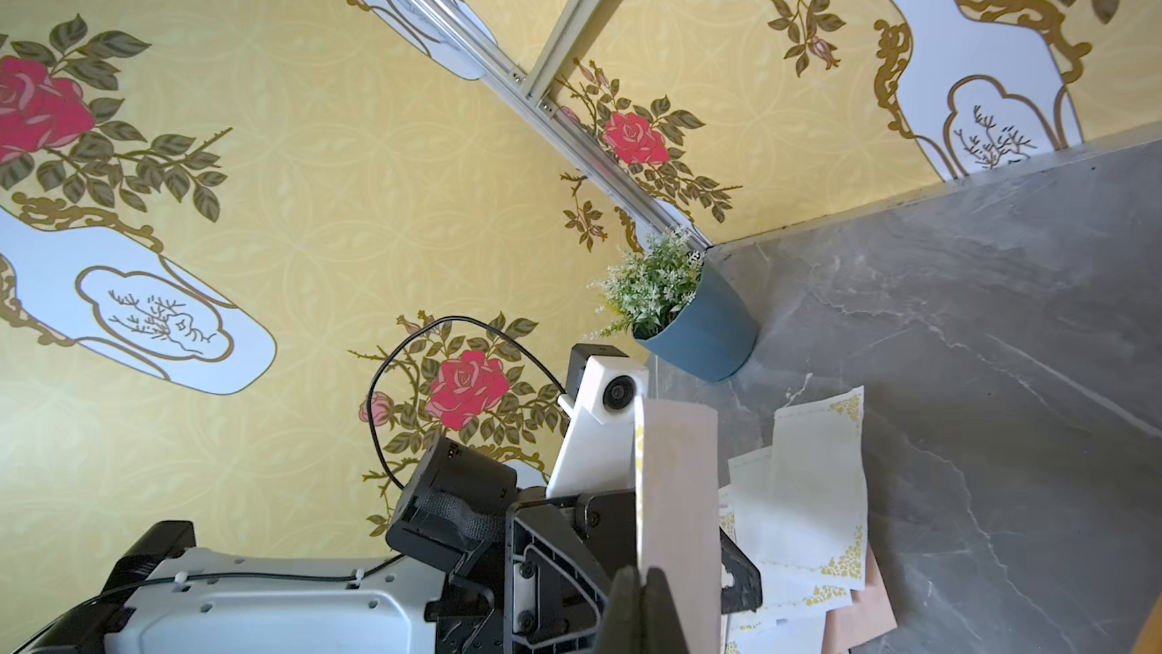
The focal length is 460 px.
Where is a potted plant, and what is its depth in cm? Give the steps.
Location: (681, 310)
Edge pixels: (625, 258), (722, 379)
Span in pixels = √((722 - 625)² + (379 - 258)²) = 155 px
Physical span ≈ 19.0 cm
Distance from the camera = focal length · physical span / span in pixels = 460 · 19.0 / 155 = 56.4 cm
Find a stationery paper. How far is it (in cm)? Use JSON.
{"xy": [799, 501], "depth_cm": 38.8}
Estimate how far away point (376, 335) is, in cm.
68.6
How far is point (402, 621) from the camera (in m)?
0.275
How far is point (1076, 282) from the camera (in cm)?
34.2
